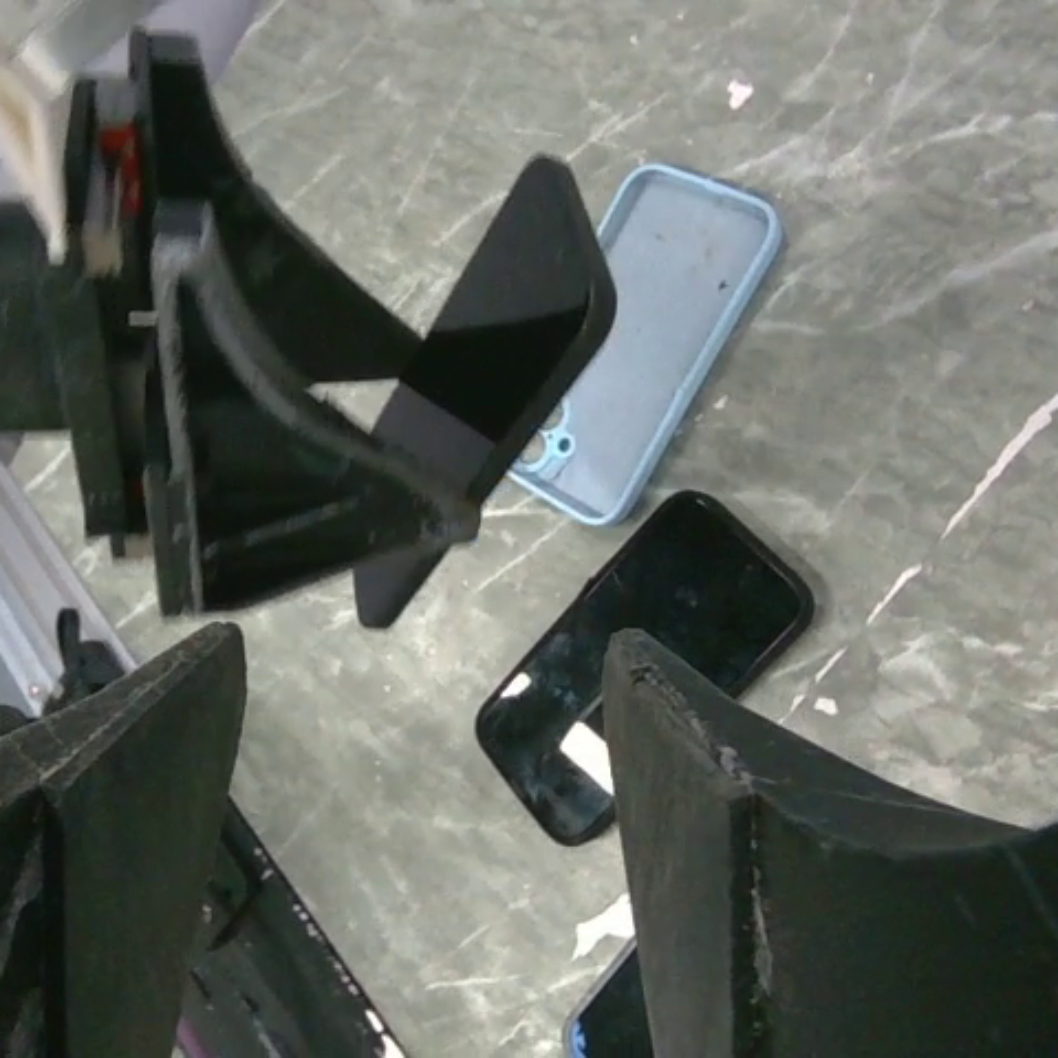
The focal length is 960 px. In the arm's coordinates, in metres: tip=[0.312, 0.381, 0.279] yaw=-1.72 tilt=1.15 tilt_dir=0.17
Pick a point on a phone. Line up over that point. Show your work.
Phone: pixel (693, 585)
Spot straight below the gripper: (839, 675)
Error right in the picture ~ -0.052 m
Error up in the picture ~ 0.037 m
Picture right, in the arm's axes = (cos(yaw), sin(yaw)) = (cos(-1.72), sin(-1.72)) = (-0.149, -0.989)
Picture up, in the arm's axes = (-sin(yaw), cos(yaw)) = (0.989, -0.149)
Move = error right * picture right + error up * picture up = -0.052 * (-0.149, -0.989) + 0.037 * (0.989, -0.149) = (0.044, 0.046) m
Target = tip + move = (0.312, 0.381) + (0.044, 0.046) = (0.356, 0.427) m
Length of the move = sqrt(0.044**2 + 0.046**2) = 0.064 m
Lined up before the move (within 0.02 m)? 0.064 >= 0.02, so no
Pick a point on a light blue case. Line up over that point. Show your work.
Light blue case: pixel (686, 230)
Spot straight below the gripper: (839, 675)
Error right in the picture ~ -0.049 m
Error up in the picture ~ 0.191 m
Picture right, in the arm's axes = (cos(yaw), sin(yaw)) = (cos(-1.72), sin(-1.72)) = (-0.149, -0.989)
Picture up, in the arm's axes = (-sin(yaw), cos(yaw)) = (0.989, -0.149)
Move = error right * picture right + error up * picture up = -0.049 * (-0.149, -0.989) + 0.191 * (0.989, -0.149) = (0.196, 0.020) m
Target = tip + move = (0.312, 0.381) + (0.196, 0.020) = (0.508, 0.401) m
Length of the move = sqrt(0.196**2 + 0.020**2) = 0.197 m
Lined up before the move (within 0.02 m)? 0.197 >= 0.02, so no
